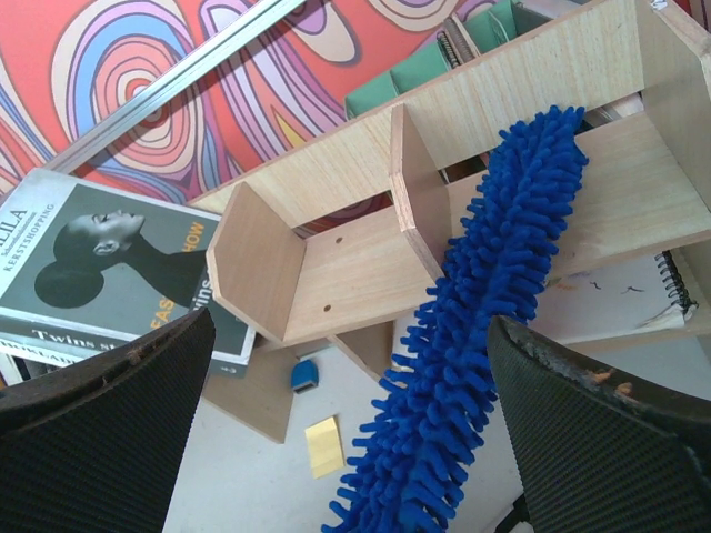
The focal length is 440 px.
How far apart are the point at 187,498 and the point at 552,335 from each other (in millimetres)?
640

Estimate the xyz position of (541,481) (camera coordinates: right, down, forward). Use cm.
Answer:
(4.6, 5.2, 10.7)

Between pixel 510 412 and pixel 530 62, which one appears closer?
pixel 510 412

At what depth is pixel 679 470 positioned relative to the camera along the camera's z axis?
0.206 ft

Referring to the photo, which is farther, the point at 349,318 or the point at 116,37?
the point at 116,37

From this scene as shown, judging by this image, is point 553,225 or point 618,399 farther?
point 553,225

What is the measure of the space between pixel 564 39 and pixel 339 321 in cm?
29.9

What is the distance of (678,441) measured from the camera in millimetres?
63

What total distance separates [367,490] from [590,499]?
0.23 m

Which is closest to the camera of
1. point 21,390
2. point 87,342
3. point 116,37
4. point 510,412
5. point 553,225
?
point 21,390

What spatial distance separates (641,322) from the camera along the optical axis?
38.0cm

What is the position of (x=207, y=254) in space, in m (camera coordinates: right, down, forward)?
(-0.136, -0.015, 0.407)

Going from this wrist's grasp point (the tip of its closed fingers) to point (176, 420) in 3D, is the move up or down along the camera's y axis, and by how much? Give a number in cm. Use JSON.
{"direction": "down", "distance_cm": 2.3}

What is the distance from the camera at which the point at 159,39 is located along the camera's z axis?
0.63 metres

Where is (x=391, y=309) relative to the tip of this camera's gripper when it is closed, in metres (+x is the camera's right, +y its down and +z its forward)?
(0.035, 0.017, 0.247)

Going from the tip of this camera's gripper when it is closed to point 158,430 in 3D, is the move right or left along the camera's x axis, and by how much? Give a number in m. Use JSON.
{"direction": "left", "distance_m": 0.047}

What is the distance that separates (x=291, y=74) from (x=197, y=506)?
0.70m

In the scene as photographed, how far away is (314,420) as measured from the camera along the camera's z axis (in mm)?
684

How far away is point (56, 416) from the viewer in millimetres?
72

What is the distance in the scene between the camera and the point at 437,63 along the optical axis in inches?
26.15

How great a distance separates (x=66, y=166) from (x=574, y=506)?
0.80 metres

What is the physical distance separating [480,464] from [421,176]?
354 millimetres

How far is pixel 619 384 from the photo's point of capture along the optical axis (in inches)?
3.40

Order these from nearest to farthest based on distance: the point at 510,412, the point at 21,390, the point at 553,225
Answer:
the point at 21,390, the point at 510,412, the point at 553,225

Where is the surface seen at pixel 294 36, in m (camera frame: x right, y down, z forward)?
(-0.087, -0.346, 0.642)

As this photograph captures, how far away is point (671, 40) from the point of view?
10.42 inches

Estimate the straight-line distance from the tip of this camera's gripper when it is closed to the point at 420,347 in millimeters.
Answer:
184
